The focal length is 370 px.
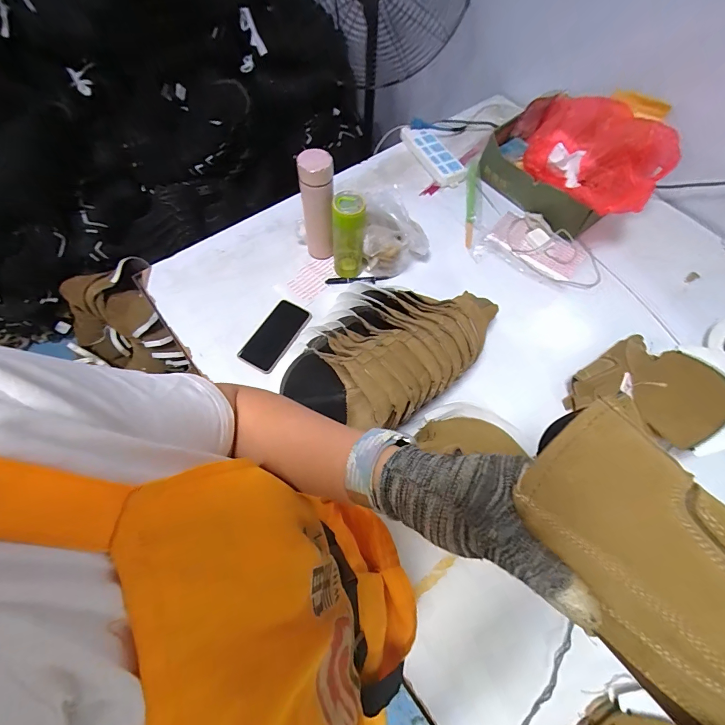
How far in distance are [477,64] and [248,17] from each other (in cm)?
83.1

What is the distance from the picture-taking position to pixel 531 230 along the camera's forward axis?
0.92 metres

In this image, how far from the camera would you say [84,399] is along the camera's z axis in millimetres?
203

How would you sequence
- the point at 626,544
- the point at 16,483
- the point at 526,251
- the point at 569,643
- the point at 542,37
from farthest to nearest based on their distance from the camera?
the point at 542,37 → the point at 526,251 → the point at 569,643 → the point at 626,544 → the point at 16,483

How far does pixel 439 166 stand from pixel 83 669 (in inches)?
44.88

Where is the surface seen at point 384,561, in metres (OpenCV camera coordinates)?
(0.027, 0.244, 0.450)

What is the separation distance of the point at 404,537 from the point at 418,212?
745 millimetres

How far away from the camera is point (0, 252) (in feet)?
4.33

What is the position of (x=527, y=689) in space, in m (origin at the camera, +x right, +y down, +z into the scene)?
(0.236, 0.469, 0.526)

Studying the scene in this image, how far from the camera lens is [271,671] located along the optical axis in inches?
8.32

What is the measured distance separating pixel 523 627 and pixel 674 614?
1.678 feet

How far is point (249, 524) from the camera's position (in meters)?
0.25

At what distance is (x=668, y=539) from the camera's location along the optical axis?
16.9cm

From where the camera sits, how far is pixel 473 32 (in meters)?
1.16

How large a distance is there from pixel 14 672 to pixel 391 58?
1.53 metres

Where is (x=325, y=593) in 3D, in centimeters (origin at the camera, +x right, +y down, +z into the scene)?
(-3.1, 19.0, 30.2)

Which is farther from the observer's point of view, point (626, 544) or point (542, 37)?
point (542, 37)

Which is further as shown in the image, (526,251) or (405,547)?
(526,251)

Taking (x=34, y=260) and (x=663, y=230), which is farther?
(x=34, y=260)

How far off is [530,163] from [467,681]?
1.04 metres

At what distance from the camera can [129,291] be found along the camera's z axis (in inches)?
52.22

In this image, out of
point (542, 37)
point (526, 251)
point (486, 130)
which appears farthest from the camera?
point (542, 37)

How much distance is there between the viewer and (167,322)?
0.79 meters
